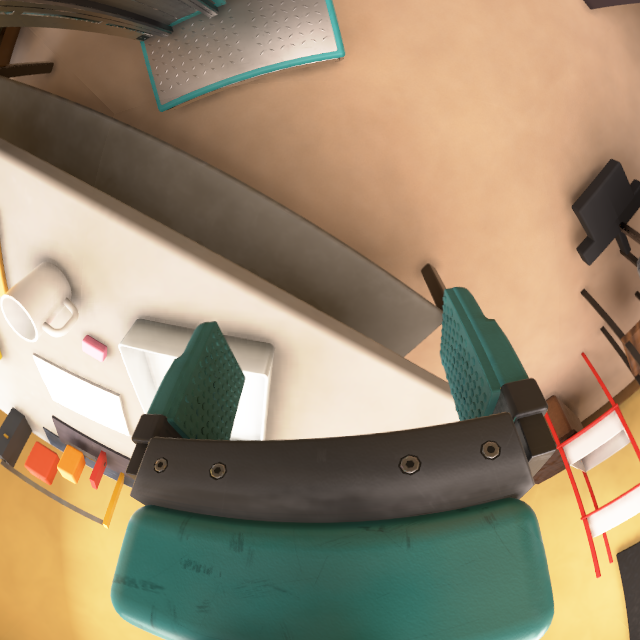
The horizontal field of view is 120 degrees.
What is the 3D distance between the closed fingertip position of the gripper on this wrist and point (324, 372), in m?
0.29

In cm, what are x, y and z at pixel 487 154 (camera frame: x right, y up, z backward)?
(57.1, 56.4, -82.4)

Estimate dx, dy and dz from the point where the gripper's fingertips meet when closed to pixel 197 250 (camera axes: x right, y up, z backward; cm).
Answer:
(-14.6, 8.8, -19.4)

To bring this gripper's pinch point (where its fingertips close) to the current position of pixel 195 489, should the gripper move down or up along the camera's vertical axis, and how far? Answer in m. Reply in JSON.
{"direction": "down", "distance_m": 0.031}

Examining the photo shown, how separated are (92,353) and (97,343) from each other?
0.069 ft

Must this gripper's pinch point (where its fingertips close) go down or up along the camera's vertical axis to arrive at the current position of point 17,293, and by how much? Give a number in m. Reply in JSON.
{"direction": "up", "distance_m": 0.042}

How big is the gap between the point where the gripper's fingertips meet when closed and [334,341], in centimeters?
24.8

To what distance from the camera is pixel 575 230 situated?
37.04 inches

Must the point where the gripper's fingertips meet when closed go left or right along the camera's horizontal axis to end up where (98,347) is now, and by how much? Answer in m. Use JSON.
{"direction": "left", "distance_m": 0.357}

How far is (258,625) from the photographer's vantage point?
0.03 metres

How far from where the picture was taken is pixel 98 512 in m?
1.44

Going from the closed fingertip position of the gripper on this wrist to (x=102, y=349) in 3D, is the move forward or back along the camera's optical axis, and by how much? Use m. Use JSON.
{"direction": "forward", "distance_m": 0.266}

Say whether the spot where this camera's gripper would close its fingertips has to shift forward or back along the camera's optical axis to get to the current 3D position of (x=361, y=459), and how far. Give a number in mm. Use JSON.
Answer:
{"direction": "back", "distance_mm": 72}

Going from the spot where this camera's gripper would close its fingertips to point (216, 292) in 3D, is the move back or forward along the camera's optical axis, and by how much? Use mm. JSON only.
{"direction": "forward", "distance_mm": 207}

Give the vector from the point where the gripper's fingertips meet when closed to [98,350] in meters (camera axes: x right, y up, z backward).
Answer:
(-0.356, -0.040, -0.262)

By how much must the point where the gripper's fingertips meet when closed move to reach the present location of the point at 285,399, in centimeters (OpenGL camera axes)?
(-5.9, -11.4, -32.6)

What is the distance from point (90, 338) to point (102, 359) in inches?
1.56

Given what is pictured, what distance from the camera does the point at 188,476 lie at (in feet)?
0.20

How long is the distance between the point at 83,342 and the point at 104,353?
0.134 ft

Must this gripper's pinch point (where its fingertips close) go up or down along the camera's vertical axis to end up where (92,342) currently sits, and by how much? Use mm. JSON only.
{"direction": "down", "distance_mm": 28}
